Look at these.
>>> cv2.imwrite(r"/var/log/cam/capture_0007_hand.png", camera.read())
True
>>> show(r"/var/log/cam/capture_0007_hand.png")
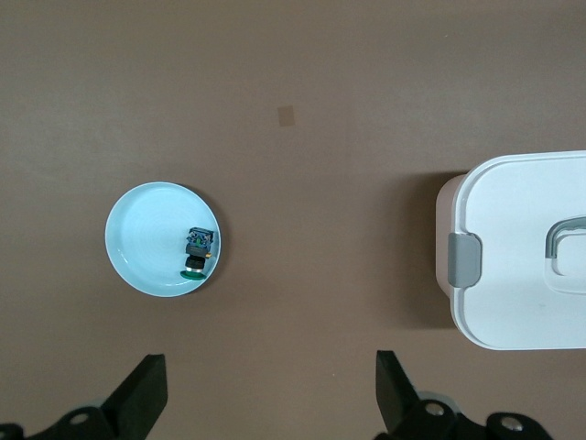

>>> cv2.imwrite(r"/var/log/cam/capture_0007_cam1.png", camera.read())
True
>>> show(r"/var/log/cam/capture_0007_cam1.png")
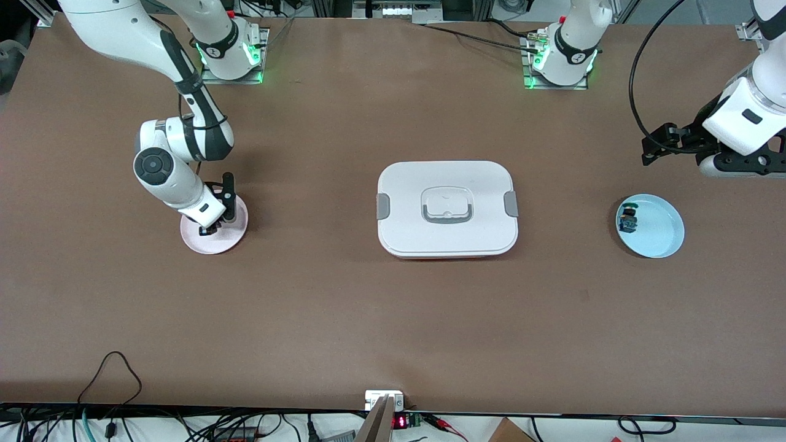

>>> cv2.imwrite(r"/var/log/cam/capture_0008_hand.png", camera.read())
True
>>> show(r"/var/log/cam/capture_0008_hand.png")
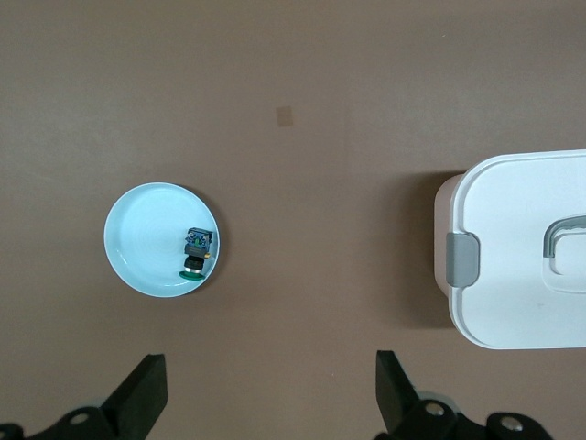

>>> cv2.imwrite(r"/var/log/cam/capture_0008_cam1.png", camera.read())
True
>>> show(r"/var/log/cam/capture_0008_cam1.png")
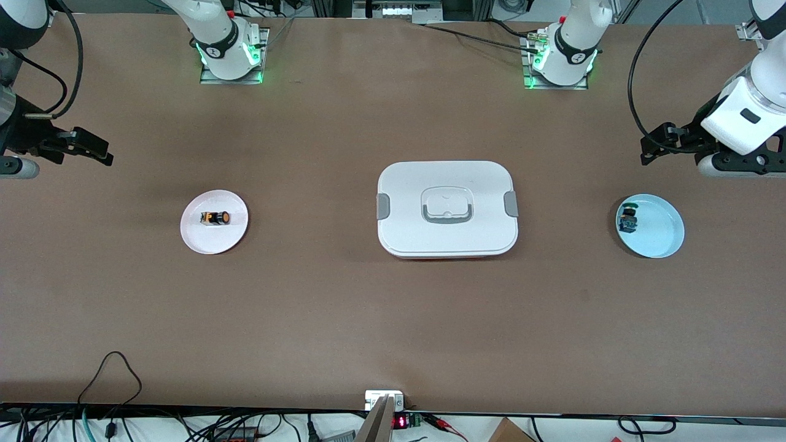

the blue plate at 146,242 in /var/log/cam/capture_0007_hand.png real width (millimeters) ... 186
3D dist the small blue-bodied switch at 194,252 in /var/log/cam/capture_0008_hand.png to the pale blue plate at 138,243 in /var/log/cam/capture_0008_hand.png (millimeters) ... 103
